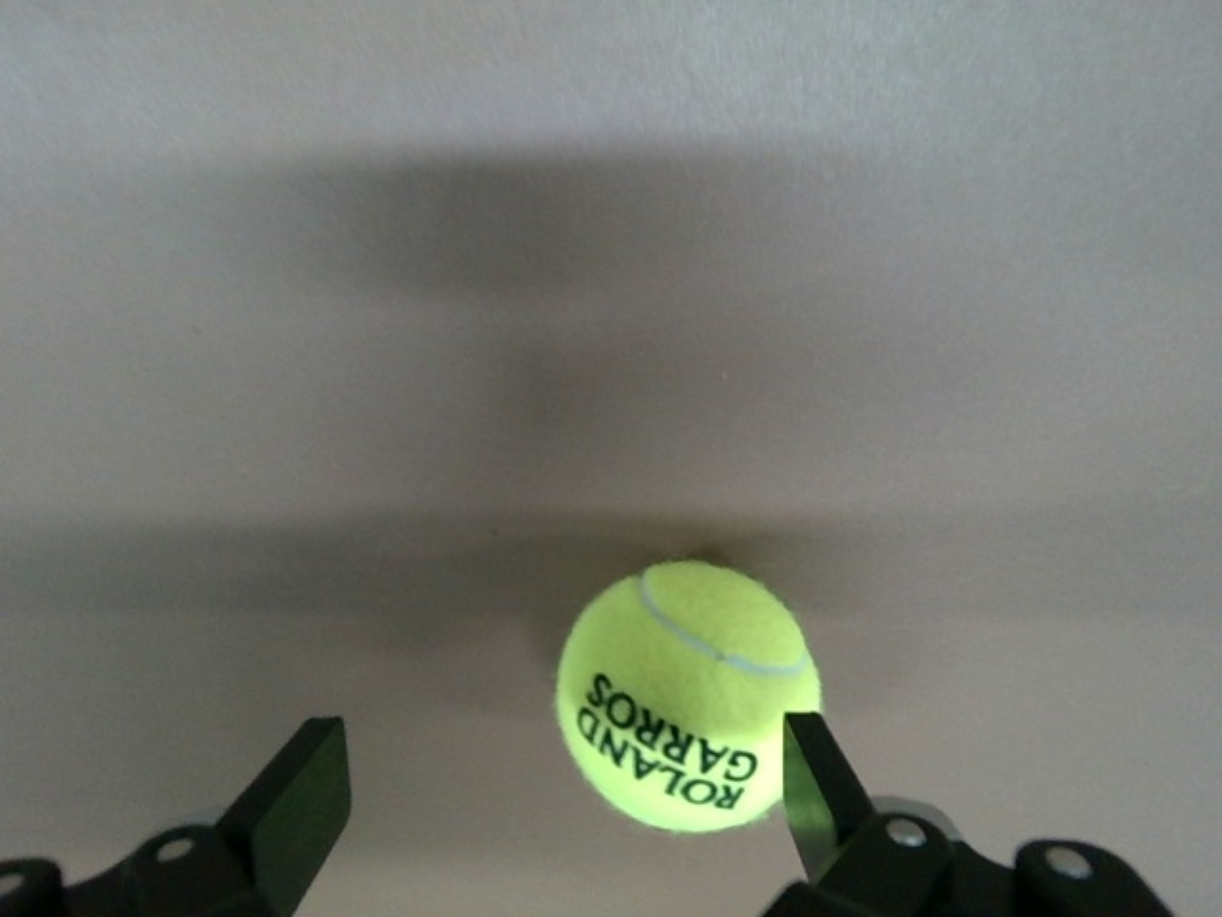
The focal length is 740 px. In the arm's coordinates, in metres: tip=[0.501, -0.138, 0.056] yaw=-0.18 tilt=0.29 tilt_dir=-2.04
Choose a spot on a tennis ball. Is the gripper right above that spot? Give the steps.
Tennis ball: at (684, 663)
Spot straight below the gripper: (577, 675)
Gap right in the picture ≈ 0.026 m
Gap up in the picture ≈ 0.008 m
Picture right, in the arm's axes = (cos(yaw), sin(yaw)) = (cos(-0.18), sin(-0.18)) = (0.984, -0.179)
Picture up, in the arm's axes = (-sin(yaw), cos(yaw)) = (0.179, 0.984)
Move = gap right × picture right + gap up × picture up = 0.026 × (0.984, -0.179) + 0.008 × (0.179, 0.984) = (0.027, 0.003) m
Goal = tip + move = (0.501, -0.138) + (0.027, 0.003) = (0.528, -0.135) m
Length of the move = √(0.027² + 0.003²) = 0.027 m
Lined up (within 0.02 m)? 0.027 ≥ 0.02, so no
